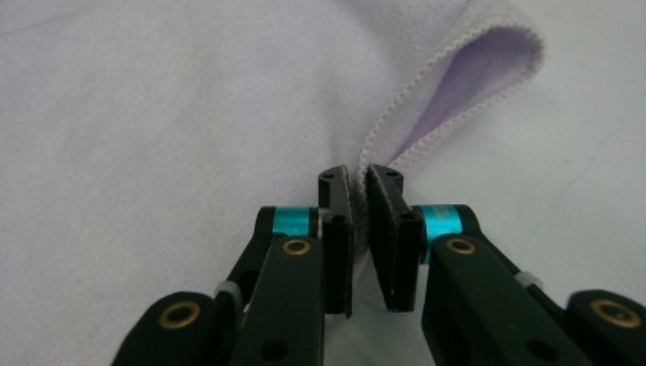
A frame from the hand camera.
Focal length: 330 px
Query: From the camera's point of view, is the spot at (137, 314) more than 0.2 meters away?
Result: no
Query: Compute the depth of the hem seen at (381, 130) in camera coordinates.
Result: ~0.101 meters
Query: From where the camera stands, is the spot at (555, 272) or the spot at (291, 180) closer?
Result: the spot at (555, 272)
